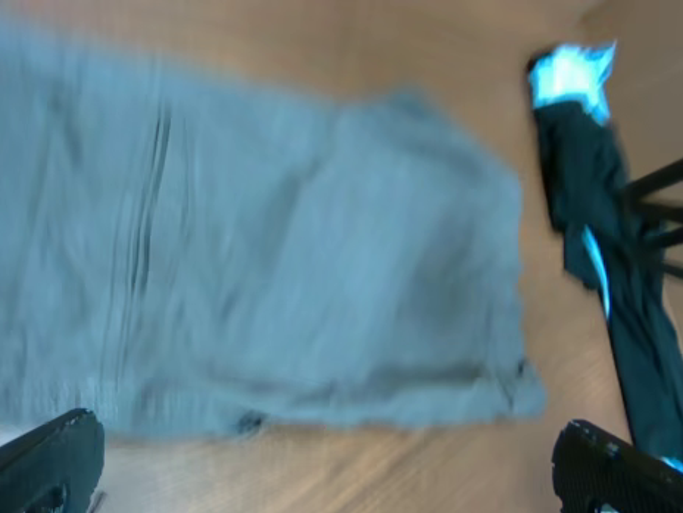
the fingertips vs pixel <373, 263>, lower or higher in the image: lower
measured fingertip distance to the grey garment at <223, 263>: 25.8 centimeters
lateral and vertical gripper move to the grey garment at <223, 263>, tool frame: left 7.7 centimeters and down 7.5 centimeters
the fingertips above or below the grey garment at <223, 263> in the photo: below
